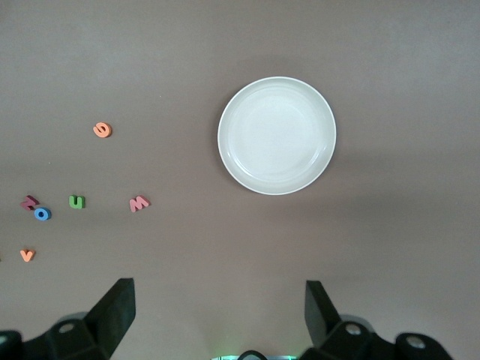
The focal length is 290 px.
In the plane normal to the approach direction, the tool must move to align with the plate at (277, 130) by three inches to the right and four inches up.
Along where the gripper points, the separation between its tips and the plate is fourteen inches.
